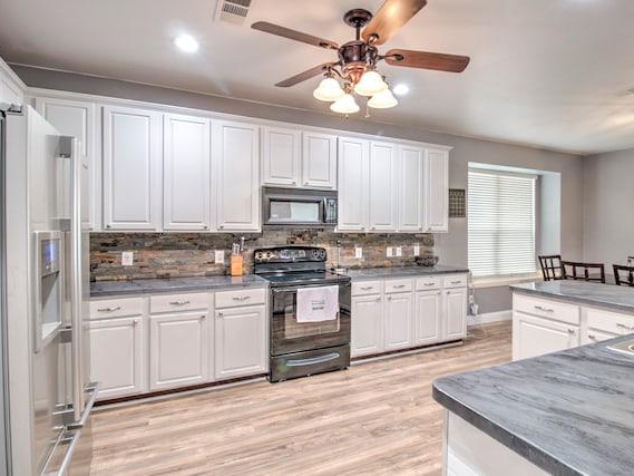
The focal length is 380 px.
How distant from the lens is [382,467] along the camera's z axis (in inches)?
84.8

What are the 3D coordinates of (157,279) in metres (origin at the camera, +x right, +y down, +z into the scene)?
(-1.43, 0.37, 3.44)

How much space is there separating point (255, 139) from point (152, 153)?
2.98ft

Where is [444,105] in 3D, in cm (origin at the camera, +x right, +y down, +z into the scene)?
(131, -136, 381)

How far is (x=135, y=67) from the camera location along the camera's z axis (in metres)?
3.04

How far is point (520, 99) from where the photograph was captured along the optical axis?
3.61 meters

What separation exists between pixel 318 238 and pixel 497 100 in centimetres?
230

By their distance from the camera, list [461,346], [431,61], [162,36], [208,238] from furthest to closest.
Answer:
[461,346]
[208,238]
[162,36]
[431,61]

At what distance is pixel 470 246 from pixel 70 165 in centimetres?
520

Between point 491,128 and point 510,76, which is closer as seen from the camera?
point 510,76

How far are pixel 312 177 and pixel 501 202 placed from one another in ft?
11.6

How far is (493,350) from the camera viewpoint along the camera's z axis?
166 inches

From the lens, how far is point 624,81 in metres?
3.09

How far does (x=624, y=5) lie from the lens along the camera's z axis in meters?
2.03

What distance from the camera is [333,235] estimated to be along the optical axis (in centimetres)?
428

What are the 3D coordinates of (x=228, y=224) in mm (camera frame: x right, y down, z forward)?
(-806, -123, 3488)

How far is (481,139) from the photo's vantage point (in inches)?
205

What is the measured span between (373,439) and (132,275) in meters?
2.45

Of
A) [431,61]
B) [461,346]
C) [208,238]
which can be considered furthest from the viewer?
[461,346]

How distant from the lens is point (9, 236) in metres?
1.13

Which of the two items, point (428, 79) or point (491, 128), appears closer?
point (428, 79)

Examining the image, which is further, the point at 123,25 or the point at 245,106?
the point at 245,106

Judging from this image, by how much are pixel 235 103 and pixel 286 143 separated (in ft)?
2.20
